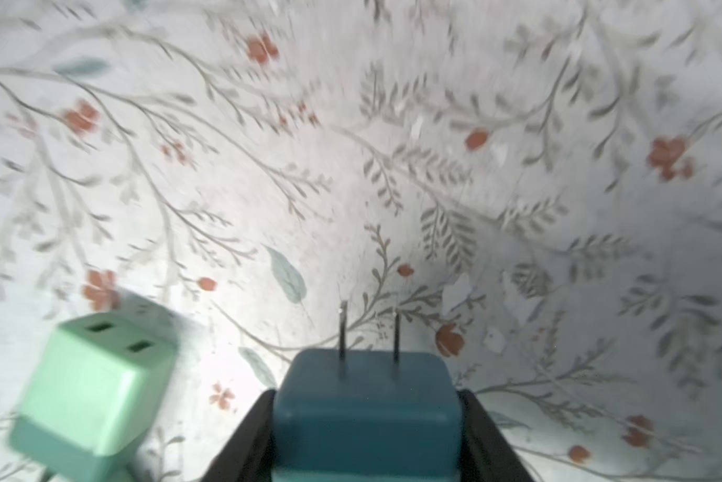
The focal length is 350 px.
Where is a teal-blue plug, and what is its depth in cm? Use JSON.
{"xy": [366, 408], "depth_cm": 7.0}
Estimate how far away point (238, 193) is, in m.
0.158
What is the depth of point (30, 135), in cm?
16.5
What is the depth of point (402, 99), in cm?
15.6
